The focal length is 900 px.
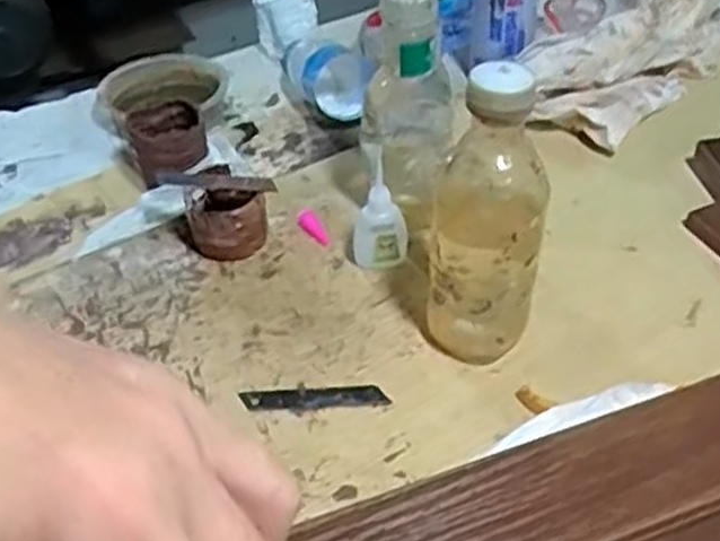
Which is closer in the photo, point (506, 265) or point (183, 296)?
point (506, 265)

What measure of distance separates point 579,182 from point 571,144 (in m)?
0.055

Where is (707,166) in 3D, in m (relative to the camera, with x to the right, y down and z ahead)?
(0.297, -0.089, 0.774)

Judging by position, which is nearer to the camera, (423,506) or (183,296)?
(423,506)

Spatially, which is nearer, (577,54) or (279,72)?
(577,54)

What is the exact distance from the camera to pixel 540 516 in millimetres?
300

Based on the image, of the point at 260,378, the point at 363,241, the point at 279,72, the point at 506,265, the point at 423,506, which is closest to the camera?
the point at 423,506

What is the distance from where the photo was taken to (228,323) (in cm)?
67.8

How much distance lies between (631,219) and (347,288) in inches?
9.89

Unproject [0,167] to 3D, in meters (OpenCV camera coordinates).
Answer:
(-0.348, -0.099, 0.868)

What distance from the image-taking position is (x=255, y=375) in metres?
0.638

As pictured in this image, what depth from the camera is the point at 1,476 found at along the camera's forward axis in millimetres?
175

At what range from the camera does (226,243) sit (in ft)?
2.373

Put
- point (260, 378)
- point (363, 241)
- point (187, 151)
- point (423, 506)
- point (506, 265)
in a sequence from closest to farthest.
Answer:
point (423, 506), point (506, 265), point (260, 378), point (363, 241), point (187, 151)

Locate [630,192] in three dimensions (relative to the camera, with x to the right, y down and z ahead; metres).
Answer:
(0.235, -0.068, 0.784)

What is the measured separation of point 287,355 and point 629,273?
0.281 meters

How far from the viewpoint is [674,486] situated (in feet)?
1.007

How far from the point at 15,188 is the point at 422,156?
0.395 m

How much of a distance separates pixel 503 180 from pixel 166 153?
341 mm

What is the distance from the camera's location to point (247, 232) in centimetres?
72.0

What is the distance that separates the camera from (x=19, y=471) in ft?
0.577

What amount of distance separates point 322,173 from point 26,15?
0.736m

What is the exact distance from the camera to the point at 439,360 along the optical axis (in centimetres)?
64.6
